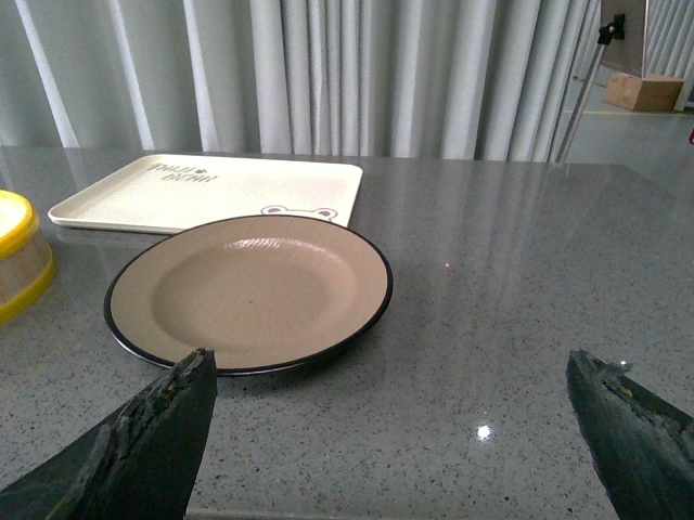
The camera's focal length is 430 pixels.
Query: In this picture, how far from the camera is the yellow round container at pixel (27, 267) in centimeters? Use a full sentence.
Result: The depth of the yellow round container at pixel (27, 267) is 38.4 centimetres.
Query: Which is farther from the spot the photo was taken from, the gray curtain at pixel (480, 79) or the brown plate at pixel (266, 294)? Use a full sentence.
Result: Seen from the camera, of the gray curtain at pixel (480, 79) and the brown plate at pixel (266, 294) the further one is the gray curtain.
